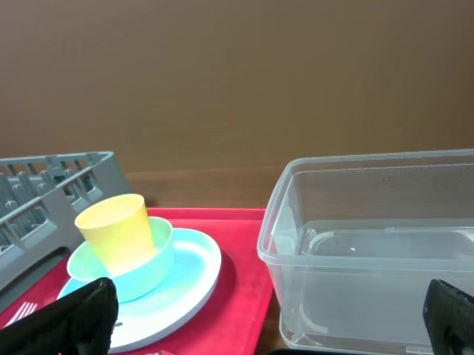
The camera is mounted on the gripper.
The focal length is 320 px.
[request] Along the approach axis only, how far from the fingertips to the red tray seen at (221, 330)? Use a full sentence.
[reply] Moving straight along its axis, the tool tip reaches the level of the red tray after 14.1 centimeters.
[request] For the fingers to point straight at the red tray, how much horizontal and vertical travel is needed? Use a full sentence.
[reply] In the wrist camera view, aligning the jaws with the red tray takes a move of 4.7 centimeters to the left and 18.7 centimeters down.
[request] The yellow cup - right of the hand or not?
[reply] no
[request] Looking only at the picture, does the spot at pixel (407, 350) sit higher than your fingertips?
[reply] No.
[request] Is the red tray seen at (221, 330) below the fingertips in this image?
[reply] Yes.
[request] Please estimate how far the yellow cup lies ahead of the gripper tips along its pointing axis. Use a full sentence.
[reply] Ignoring sideways offset, the yellow cup is ahead of the fingertips along the approach axis by 20.9 centimeters.
